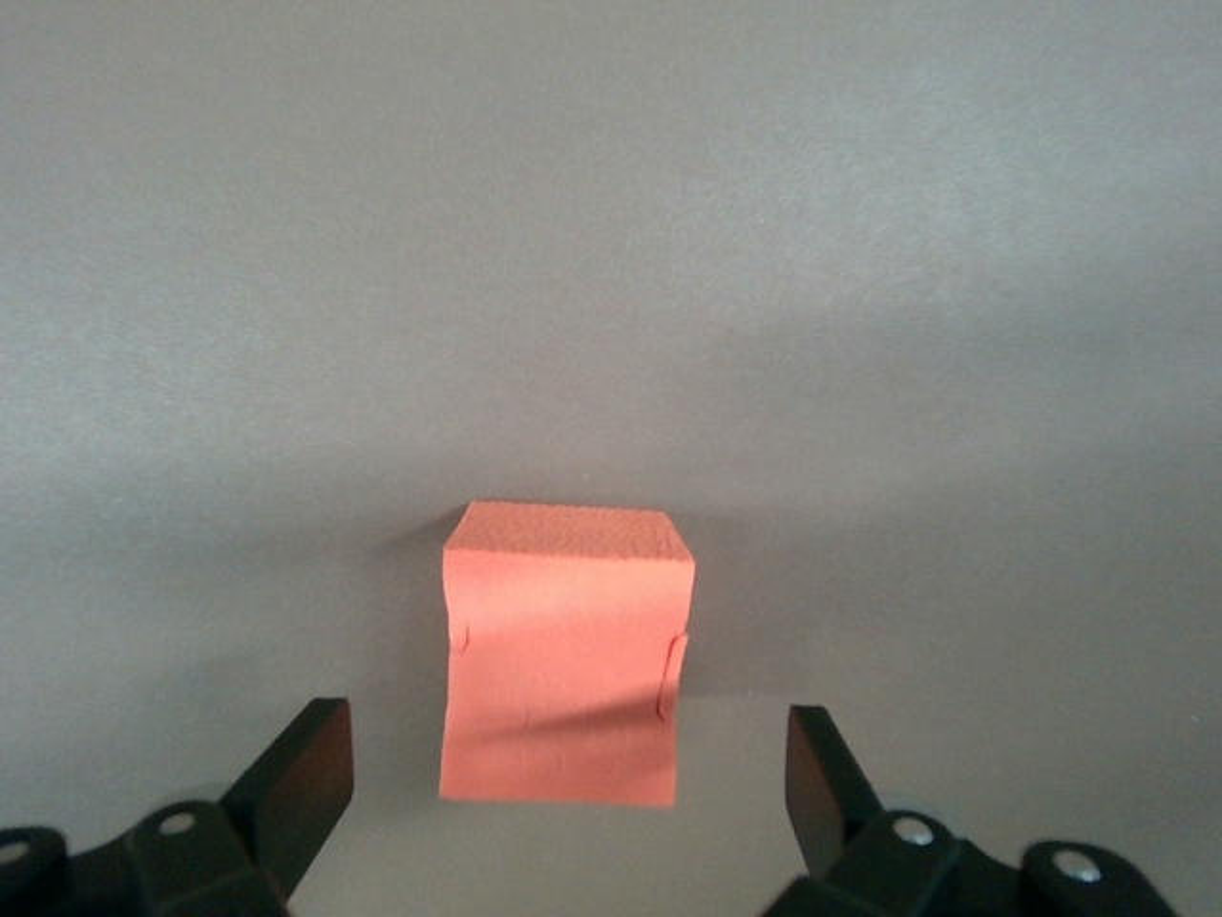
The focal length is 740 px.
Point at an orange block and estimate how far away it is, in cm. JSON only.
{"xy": [566, 648], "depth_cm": 17.1}
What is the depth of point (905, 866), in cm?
9.8
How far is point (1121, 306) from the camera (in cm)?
22.5
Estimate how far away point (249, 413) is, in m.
0.216
